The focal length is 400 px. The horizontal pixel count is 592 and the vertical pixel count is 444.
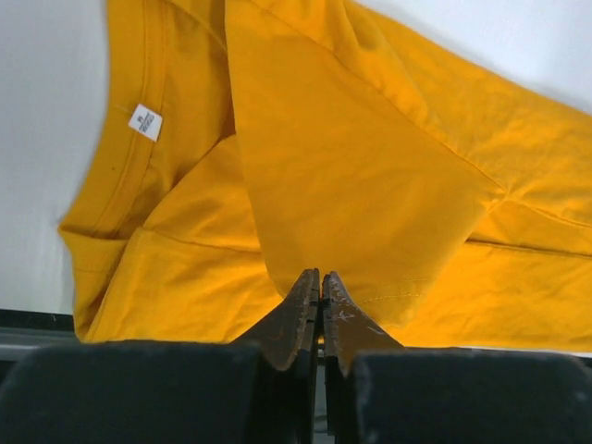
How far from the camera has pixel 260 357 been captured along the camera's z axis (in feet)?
0.132

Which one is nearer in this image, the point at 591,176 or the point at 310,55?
the point at 310,55

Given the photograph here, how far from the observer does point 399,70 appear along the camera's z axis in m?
0.248

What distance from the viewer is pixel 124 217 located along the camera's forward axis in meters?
0.237

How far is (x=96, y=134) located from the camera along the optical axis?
228 mm

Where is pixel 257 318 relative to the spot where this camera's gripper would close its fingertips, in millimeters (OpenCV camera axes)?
(-35, 45, 123)

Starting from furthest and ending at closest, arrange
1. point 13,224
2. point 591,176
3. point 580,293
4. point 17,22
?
point 580,293, point 591,176, point 13,224, point 17,22

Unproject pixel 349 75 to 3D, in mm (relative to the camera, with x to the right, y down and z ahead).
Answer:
(34, -93, 251)

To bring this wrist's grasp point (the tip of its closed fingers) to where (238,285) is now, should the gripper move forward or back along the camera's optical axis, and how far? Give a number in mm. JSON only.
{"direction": "forward", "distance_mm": 113}

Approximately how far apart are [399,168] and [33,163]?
0.215 m

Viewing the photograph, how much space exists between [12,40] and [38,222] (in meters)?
0.094

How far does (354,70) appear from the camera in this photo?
24.9cm

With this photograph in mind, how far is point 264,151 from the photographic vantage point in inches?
9.39

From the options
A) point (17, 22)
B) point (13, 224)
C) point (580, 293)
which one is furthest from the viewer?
point (580, 293)

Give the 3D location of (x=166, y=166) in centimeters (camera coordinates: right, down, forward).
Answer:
(-7.5, -3.3, 23.8)

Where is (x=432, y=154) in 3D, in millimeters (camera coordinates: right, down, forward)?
(97, -48, 276)

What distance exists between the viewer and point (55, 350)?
1.42 inches

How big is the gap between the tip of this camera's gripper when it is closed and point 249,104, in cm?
12.7

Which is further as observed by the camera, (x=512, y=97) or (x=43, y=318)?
(x=512, y=97)

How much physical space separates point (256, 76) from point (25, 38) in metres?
0.115

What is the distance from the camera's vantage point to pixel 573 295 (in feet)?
1.253

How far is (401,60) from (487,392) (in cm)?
26.3

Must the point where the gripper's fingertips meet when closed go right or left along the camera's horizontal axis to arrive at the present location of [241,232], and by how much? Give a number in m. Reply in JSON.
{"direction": "left", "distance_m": 0.043}

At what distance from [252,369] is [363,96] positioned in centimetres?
24.3

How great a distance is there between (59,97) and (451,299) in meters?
0.310

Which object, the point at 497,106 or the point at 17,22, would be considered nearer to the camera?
the point at 17,22

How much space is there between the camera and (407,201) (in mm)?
264
